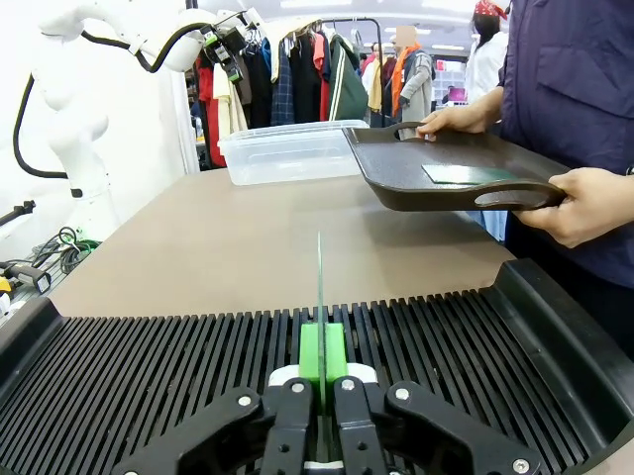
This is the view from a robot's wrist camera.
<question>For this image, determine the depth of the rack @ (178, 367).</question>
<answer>9.5 inches</answer>
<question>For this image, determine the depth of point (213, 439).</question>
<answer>3.3 inches</answer>
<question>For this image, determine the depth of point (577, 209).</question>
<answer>10.6 inches</answer>
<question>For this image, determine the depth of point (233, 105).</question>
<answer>73.7 inches</answer>
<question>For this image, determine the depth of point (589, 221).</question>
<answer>10.3 inches</answer>
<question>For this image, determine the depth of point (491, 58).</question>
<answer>74.1 inches</answer>
